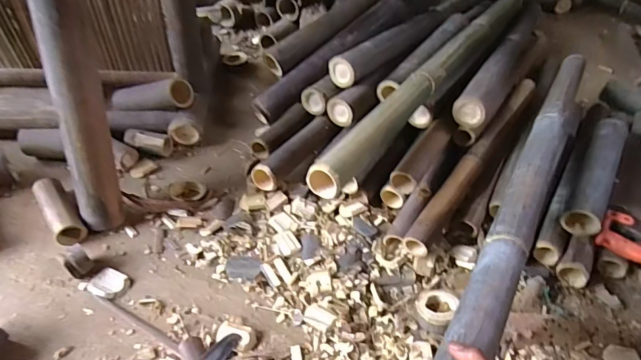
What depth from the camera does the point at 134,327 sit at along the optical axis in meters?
0.716

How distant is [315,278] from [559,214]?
1.709 feet

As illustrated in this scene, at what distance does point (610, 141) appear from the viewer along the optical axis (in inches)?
36.98

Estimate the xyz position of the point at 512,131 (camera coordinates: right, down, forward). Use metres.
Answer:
(0.477, -0.122, 1.033)

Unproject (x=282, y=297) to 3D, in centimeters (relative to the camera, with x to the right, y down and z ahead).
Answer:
(-6.7, 21.2, 76.6)

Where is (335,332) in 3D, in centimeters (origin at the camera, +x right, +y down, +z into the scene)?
(2.6, 25.7, 71.3)

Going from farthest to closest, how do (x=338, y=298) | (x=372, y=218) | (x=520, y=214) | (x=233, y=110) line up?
(x=233, y=110) > (x=372, y=218) > (x=338, y=298) > (x=520, y=214)

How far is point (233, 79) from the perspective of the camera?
48.56 inches

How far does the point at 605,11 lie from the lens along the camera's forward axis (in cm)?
171.2

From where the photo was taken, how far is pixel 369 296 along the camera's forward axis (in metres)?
0.769

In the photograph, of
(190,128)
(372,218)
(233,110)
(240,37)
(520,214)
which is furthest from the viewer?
(240,37)

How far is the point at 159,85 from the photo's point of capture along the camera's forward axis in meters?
0.982

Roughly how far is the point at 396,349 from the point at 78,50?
69.6cm

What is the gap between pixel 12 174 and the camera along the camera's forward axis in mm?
914

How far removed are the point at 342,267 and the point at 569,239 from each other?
0.467 metres

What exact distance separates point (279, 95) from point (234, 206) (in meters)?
0.338

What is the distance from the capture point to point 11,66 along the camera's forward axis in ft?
3.362

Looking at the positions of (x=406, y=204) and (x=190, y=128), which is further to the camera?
(x=190, y=128)

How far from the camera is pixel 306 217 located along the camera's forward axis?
35.33 inches

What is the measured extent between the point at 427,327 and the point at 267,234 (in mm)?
355

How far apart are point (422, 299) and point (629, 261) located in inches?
17.14

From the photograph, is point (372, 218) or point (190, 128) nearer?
point (372, 218)

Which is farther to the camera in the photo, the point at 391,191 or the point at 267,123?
the point at 267,123
